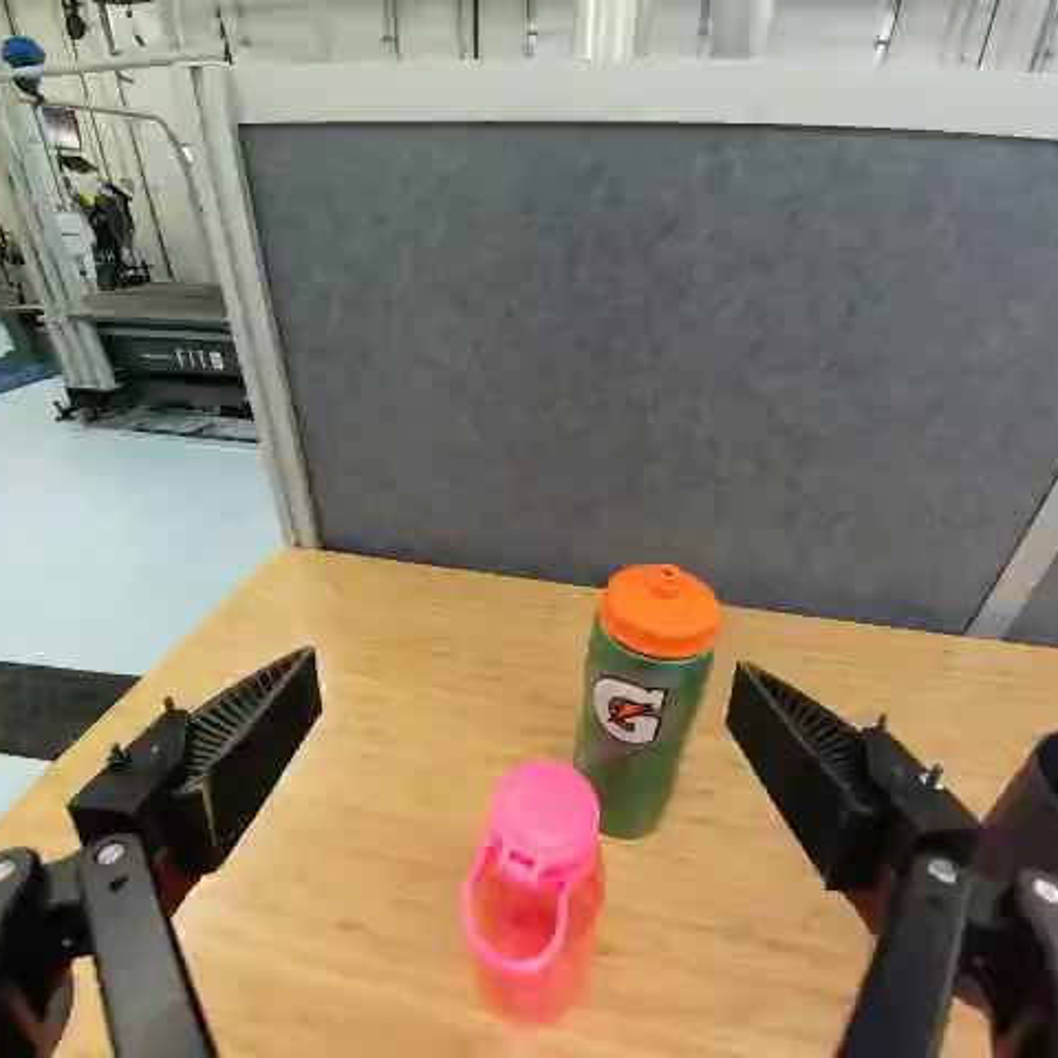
For the orange lid located at [662, 611], the width is 69 millimetres.
The camera is separated from the orange lid located at [662, 611] by 293 millimetres.
